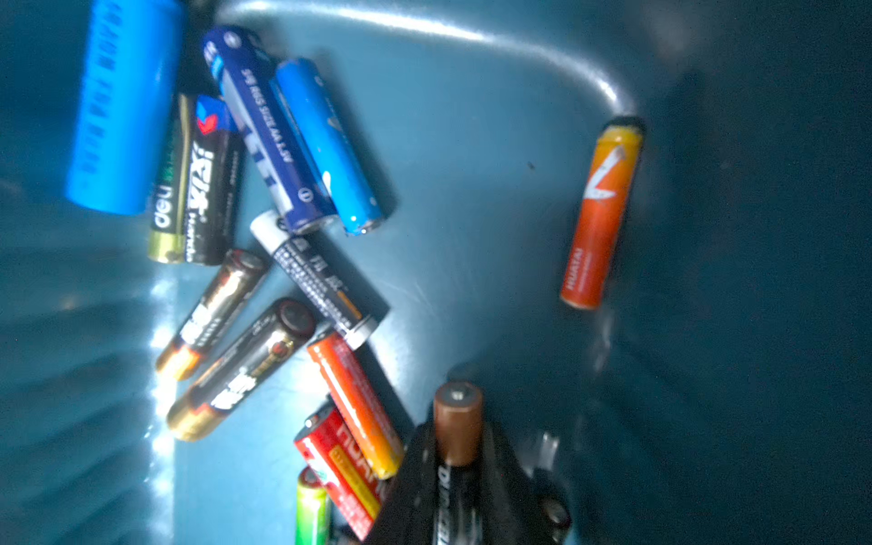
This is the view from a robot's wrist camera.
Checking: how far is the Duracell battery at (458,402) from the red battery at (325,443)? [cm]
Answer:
4.0 cm or so.
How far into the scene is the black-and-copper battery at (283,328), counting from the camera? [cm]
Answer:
Around 8.3 cm.
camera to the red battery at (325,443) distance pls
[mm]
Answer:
I'd say 87 mm.
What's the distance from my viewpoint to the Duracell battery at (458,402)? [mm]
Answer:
Maybe 82 mm.
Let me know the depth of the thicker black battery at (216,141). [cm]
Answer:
Approximately 7.8 cm.
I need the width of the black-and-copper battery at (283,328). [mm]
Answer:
13 mm, roughly.
